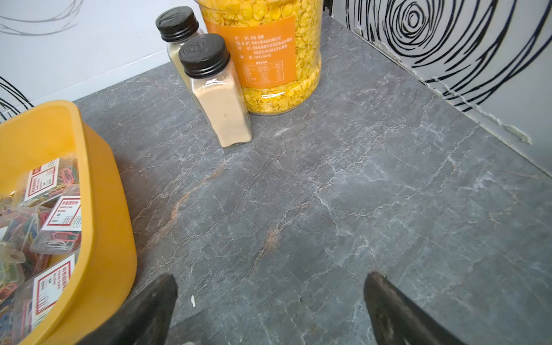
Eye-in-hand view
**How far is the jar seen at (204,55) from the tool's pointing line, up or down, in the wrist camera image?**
Just 9.7 cm up.

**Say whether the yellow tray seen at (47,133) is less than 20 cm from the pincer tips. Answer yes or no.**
No

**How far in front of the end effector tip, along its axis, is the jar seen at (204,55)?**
It's 12.0 cm.

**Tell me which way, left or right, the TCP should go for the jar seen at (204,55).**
Left for the jar seen at (204,55).

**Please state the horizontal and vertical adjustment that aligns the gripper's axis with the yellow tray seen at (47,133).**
Move the gripper 27.3 cm left and 2.2 cm up.

